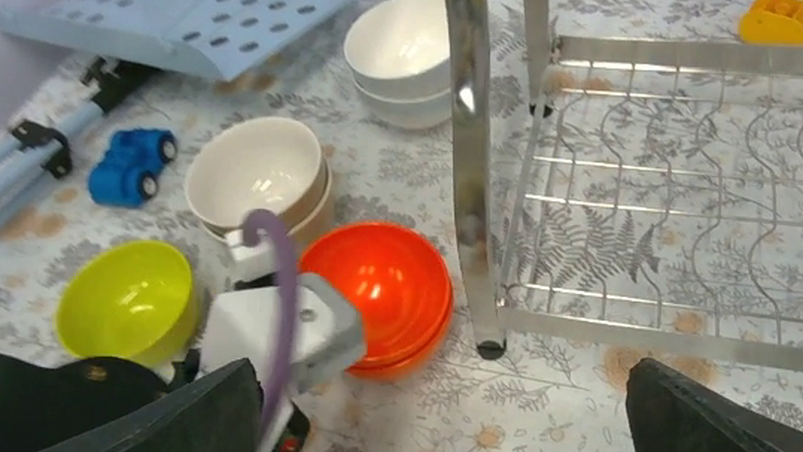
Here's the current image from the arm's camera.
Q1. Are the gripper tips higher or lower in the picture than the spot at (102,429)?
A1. Higher

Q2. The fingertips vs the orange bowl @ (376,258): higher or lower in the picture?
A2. Lower

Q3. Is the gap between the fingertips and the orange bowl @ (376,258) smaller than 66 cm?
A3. Yes

